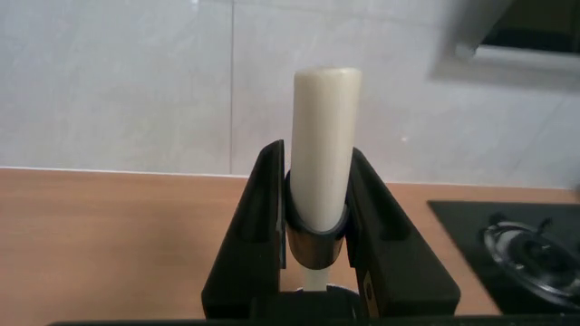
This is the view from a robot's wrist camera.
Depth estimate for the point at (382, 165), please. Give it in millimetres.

816 mm

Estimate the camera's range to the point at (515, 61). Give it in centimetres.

57.4 cm

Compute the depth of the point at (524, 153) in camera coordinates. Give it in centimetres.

86.5 cm

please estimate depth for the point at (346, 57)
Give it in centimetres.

62.0 cm

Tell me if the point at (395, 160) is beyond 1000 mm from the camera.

no

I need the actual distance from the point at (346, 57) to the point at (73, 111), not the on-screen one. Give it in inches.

23.7 in

